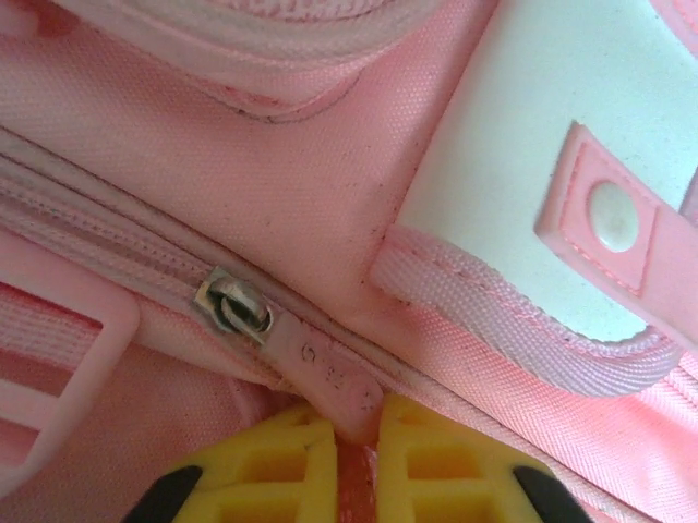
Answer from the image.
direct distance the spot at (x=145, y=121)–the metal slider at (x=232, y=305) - 3.4cm
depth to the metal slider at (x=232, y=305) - 7.6cm
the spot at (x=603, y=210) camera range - 8.7cm
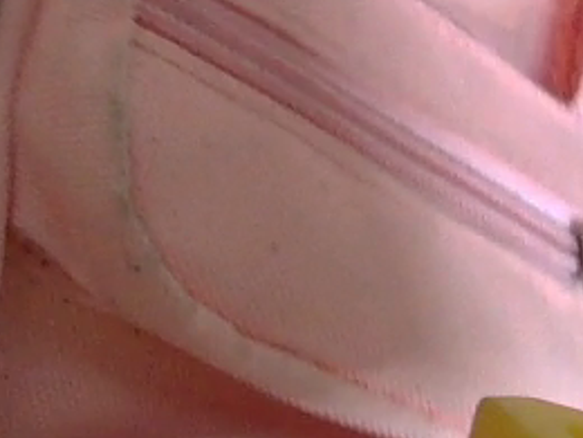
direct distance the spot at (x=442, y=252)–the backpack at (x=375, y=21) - 3.3cm
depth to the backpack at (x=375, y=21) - 12.3cm
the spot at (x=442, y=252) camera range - 13.0cm
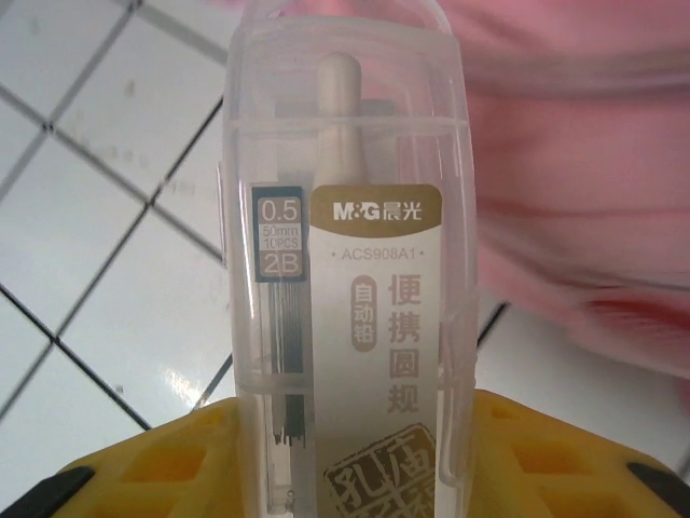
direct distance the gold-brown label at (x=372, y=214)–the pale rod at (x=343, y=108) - 2.4cm
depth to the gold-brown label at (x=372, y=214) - 6.9cm
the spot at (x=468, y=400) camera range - 8.3cm
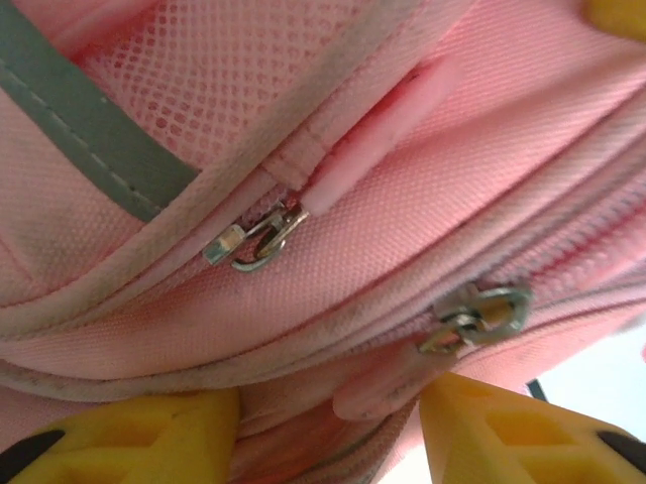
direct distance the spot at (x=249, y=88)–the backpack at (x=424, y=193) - 3.4cm
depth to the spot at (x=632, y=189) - 6.1cm
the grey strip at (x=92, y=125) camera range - 6.8cm
